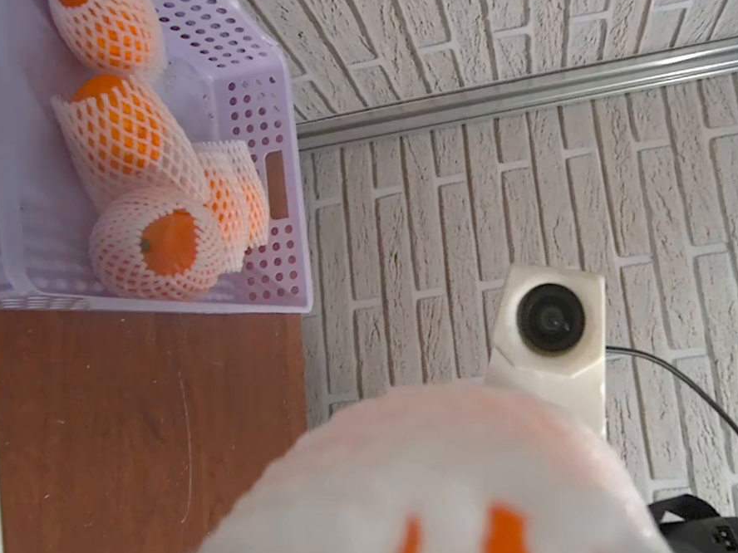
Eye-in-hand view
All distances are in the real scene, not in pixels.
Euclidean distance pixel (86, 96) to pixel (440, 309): 0.467 meters
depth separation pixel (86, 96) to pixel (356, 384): 0.363 meters
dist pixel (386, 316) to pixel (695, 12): 0.519 meters
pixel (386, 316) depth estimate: 0.768 meters
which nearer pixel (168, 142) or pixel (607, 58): Pixel (168, 142)
